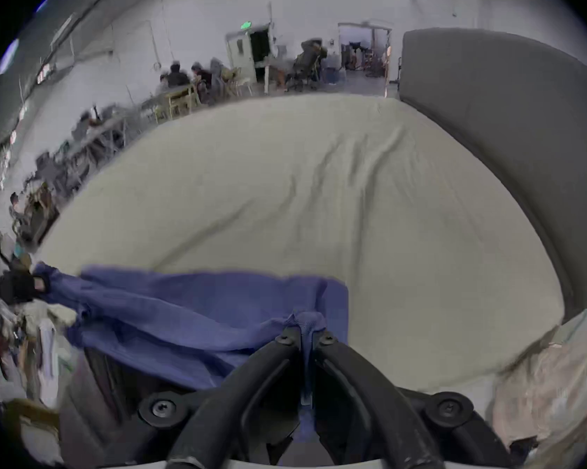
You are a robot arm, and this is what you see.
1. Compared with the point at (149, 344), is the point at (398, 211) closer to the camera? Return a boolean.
false
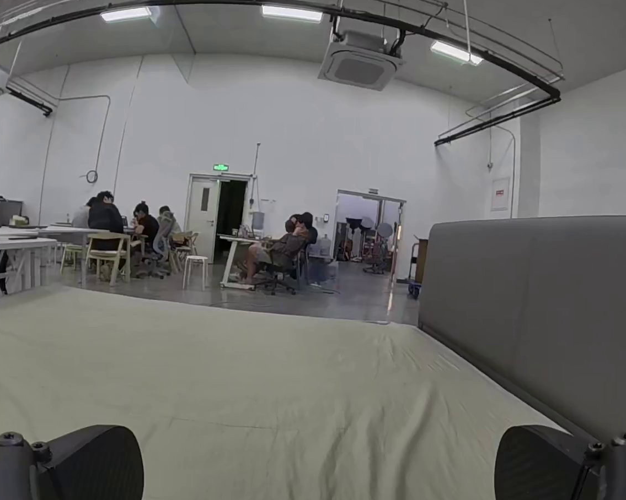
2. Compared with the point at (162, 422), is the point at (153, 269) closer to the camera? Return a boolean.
false
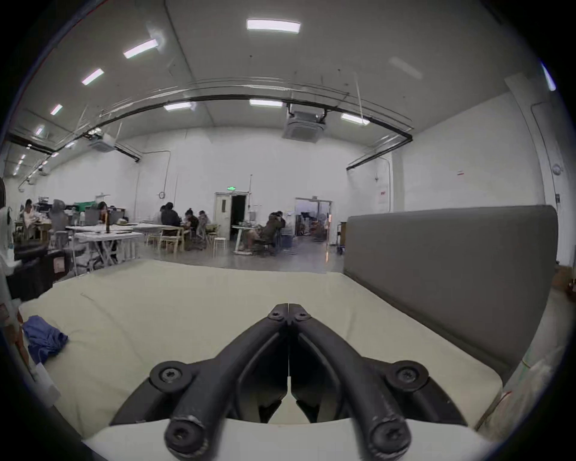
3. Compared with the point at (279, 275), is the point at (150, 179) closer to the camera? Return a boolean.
false
